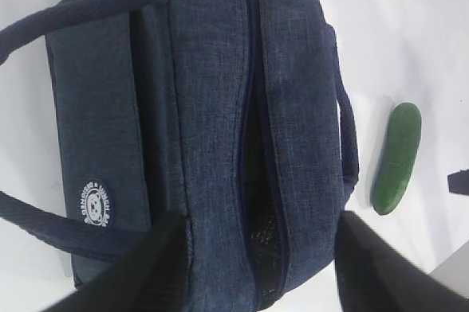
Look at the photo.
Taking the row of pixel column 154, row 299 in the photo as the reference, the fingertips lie above it.
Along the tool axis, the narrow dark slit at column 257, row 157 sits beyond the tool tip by 10.9 cm.
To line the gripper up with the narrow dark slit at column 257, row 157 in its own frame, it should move 0.2 cm to the left and 2.2 cm down.
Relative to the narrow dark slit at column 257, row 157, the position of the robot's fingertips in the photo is lower.
